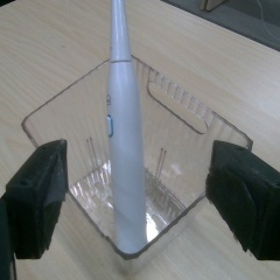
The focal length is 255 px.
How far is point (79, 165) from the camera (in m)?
0.232
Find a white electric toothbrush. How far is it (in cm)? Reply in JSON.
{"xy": [123, 140], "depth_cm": 17.2}
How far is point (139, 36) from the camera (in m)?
0.387
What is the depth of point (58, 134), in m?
0.189
